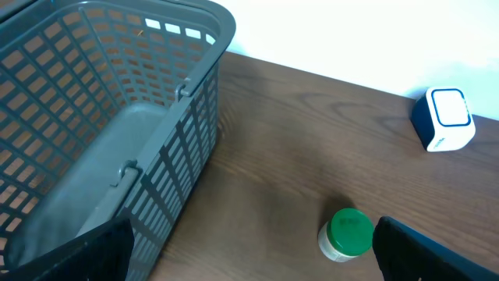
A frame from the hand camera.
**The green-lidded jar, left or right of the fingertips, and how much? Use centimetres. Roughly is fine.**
Right: 14 centimeters.

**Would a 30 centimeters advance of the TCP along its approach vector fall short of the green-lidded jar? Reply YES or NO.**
NO.

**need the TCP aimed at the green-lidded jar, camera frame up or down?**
Down.

